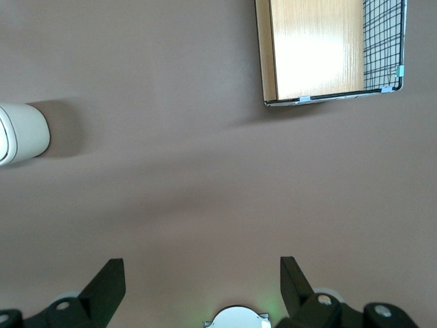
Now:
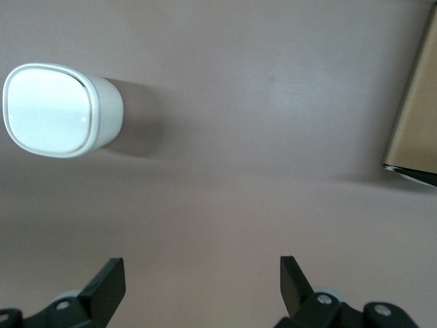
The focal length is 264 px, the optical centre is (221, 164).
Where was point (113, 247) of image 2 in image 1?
[79, 234]
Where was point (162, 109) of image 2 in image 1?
[77, 113]
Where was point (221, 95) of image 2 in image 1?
[116, 88]
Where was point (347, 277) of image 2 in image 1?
[276, 207]
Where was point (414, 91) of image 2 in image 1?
[261, 36]
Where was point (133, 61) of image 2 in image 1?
[43, 84]
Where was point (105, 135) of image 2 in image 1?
[30, 143]
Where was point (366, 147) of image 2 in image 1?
[245, 93]
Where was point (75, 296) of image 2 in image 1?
on the gripper
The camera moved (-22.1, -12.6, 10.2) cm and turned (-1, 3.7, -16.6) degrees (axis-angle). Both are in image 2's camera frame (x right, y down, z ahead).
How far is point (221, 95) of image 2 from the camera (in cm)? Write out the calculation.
Same point in image 1: (116, 88)
Lens distortion: small
Without the rotation = (116, 88) rotated by (1, -3.7, 16.6) degrees = (123, 51)
Shift in x = 123 − 221 = -98 px
Pixels from centre = 123 − 221 = -98 px
Depth = (focal length × move right − pixels from centre × move ahead) / shift = (264 × (-22.1) − (-98) × 10.2) / (-98) = (-5834.4 − (-999.6)) / (-98) = -4834.8 / (-98) = 49.3 cm
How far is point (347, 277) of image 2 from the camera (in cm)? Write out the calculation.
Same point in image 1: (276, 207)
Lens distortion: small
Without the rotation = (276, 207) rotated by (1, -3.7, 16.6) degrees = (245, 213)
Shift in x = 245 − 347 = -102 px
Pixels from centre = 245 − 221 = 24 px
Depth = (focal length × move right − pixels from centre × move ahead) / shift = (264 × (-22.1) − 24 × 10.2) / (-102) = (-5834.4 − 244.8) / (-102) = -6079.2 / (-102) = 59.6 cm
